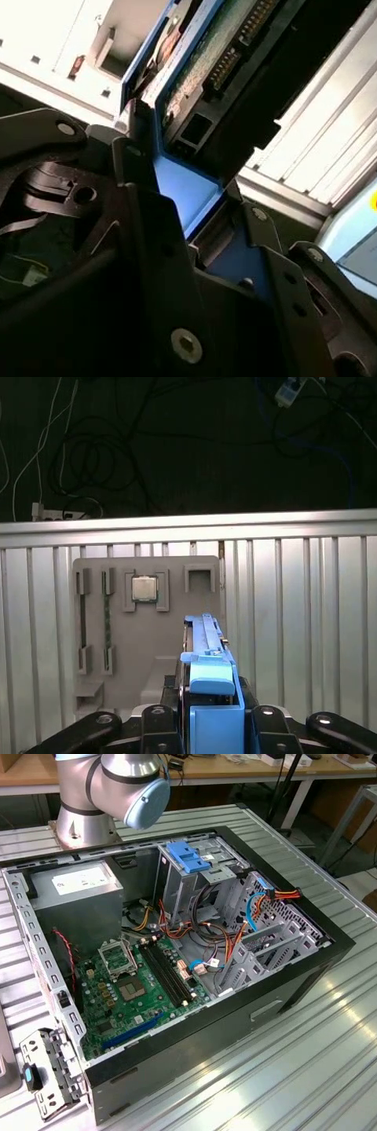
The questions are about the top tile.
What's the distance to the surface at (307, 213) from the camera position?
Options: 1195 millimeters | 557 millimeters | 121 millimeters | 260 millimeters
557 millimeters
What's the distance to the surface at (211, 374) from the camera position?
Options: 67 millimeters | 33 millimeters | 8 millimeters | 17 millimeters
67 millimeters
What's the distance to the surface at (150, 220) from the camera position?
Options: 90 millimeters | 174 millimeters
90 millimeters
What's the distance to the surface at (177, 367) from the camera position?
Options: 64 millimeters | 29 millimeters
64 millimeters
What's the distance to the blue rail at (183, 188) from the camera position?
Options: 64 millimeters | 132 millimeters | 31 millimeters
132 millimeters
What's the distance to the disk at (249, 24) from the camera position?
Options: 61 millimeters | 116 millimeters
116 millimeters
